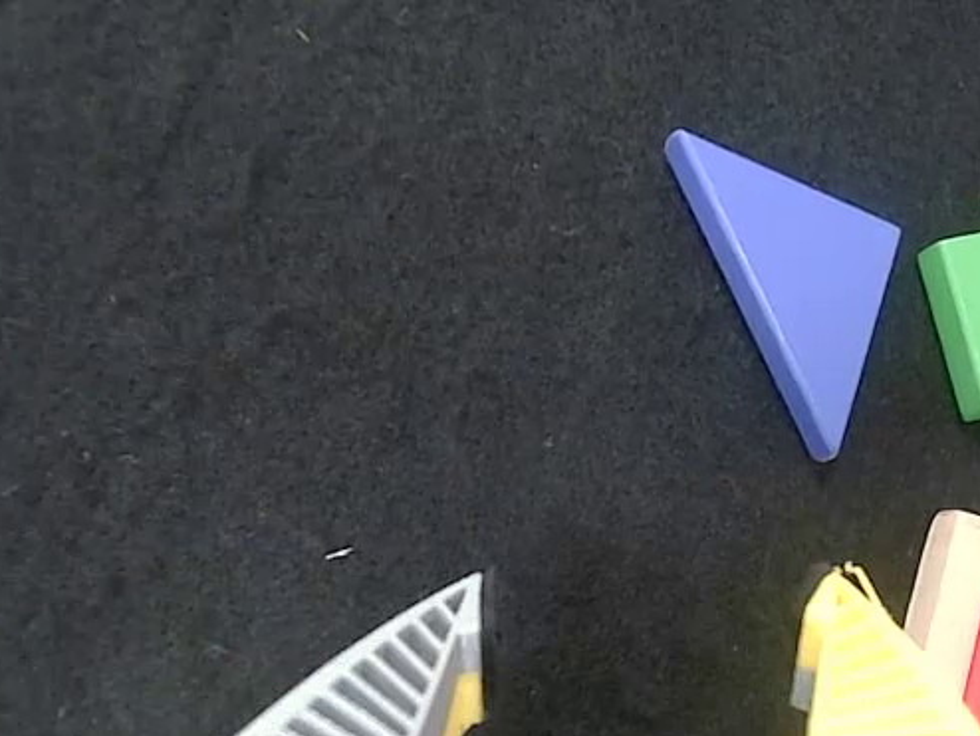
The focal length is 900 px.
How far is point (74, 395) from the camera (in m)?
0.145
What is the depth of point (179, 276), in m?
0.151
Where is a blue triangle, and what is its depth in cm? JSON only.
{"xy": [796, 278], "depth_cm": 16.8}
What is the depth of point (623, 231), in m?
0.168
